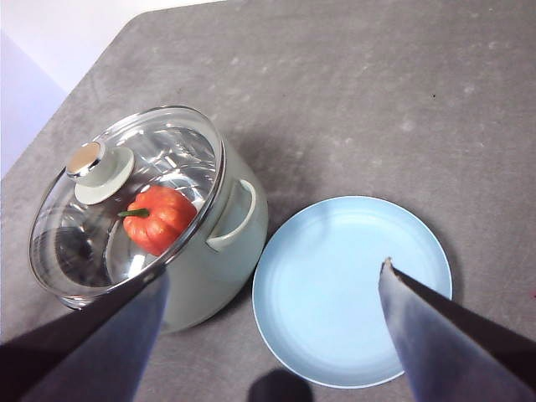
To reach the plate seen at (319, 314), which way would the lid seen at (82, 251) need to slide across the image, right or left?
right
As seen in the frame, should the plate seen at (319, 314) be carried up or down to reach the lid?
up
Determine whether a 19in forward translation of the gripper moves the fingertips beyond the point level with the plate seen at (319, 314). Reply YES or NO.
YES.
